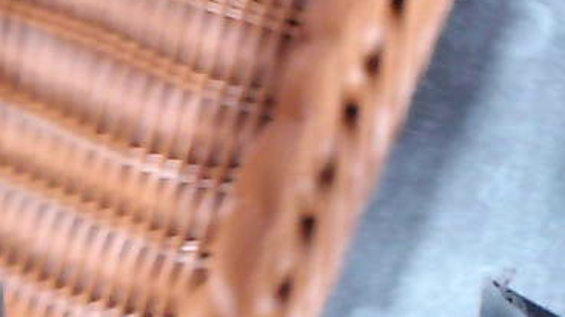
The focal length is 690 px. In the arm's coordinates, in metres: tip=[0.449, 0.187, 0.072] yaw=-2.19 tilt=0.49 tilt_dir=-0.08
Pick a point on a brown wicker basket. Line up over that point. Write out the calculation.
Brown wicker basket: at (93, 48)
Where the gripper would land: (258, 293)
Offset right in the picture ~ -0.061 m
Offset up in the picture ~ 0.060 m
Picture right, in the arm's axes = (cos(yaw), sin(yaw)) = (cos(-2.19), sin(-2.19)) = (-0.580, -0.814)
Picture up, in the arm's axes = (-sin(yaw), cos(yaw)) = (0.814, -0.580)
Move = offset right * picture right + offset up * picture up = -0.061 * (-0.580, -0.814) + 0.060 * (0.814, -0.580) = (0.084, 0.015) m
Target = tip + move = (0.449, 0.187) + (0.084, 0.015) = (0.533, 0.202) m
Distance to move = sqrt(0.084**2 + 0.015**2) = 0.085 m
Lined up already (within 0.02 m)? 0.085 >= 0.02, so no
